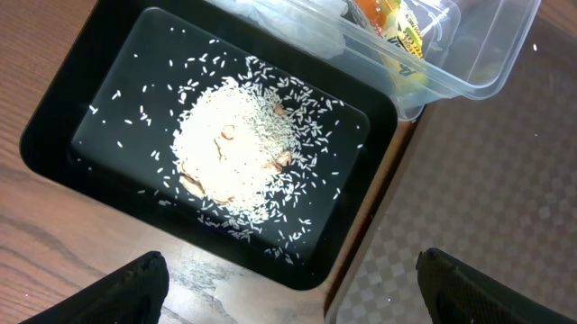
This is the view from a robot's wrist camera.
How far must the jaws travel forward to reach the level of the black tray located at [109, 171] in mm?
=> 166 mm
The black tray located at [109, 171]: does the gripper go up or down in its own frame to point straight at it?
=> Down
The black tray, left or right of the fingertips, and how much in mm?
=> Left 167 mm
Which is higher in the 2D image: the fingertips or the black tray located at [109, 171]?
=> The black tray located at [109, 171]
